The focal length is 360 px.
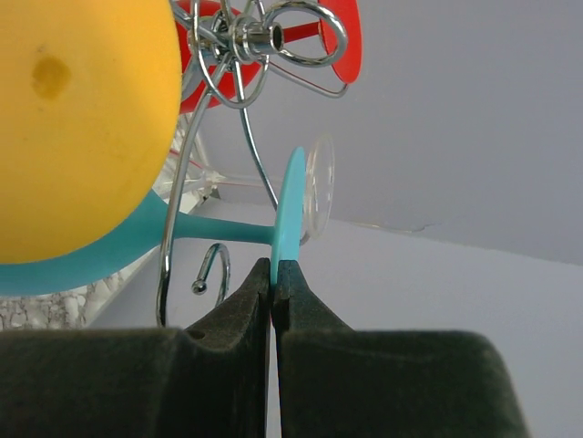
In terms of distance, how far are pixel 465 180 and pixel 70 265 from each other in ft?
1.621

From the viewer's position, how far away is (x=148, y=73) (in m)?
0.092

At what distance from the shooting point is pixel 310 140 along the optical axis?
0.563 metres

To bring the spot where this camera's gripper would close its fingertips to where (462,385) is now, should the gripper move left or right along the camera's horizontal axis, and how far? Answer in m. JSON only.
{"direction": "right", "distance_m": 0.022}

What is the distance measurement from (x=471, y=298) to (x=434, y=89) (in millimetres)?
284

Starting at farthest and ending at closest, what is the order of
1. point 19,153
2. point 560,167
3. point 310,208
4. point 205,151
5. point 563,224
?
point 205,151, point 563,224, point 560,167, point 310,208, point 19,153

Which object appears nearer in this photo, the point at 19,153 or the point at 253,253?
the point at 19,153

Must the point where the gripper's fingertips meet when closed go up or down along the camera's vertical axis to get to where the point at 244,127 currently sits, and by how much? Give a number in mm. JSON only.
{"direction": "up", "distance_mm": 64}

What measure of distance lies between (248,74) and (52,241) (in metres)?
0.219

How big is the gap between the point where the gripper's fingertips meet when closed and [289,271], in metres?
0.025

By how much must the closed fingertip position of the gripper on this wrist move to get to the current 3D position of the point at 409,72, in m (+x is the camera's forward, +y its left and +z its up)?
(0.290, -0.150, 0.201)

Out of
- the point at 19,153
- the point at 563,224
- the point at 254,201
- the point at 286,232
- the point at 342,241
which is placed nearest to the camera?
the point at 19,153

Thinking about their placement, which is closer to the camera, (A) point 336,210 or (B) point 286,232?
(B) point 286,232

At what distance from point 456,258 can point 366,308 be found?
0.169m

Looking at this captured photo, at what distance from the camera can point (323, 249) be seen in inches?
23.65

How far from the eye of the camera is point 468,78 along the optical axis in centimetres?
41.8

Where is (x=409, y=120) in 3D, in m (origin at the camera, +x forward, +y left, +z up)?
(0.478, -0.156, 0.133)

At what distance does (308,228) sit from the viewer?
0.763 feet

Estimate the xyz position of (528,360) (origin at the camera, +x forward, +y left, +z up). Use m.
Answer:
(0.422, -0.281, -0.167)

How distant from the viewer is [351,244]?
60.3 centimetres

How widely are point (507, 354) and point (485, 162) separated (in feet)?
0.797

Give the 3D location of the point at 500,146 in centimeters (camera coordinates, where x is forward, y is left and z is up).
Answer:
(45.2, -26.4, 9.4)

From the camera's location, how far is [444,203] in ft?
1.768

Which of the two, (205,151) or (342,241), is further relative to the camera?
(205,151)

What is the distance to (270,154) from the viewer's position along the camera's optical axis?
614mm

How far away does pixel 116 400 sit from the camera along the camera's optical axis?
30 millimetres

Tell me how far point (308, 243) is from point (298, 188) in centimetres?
46.0
